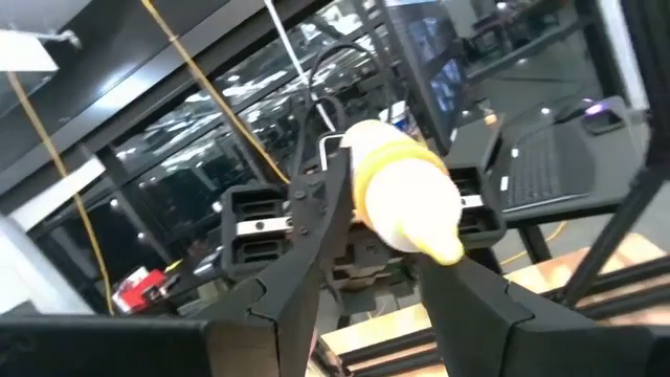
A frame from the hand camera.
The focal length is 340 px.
In a straight line, how far is the bottle at (408, 204) from the fingertips? Tell me briefly. The bottle at (408, 204) is 2.5 cm away.
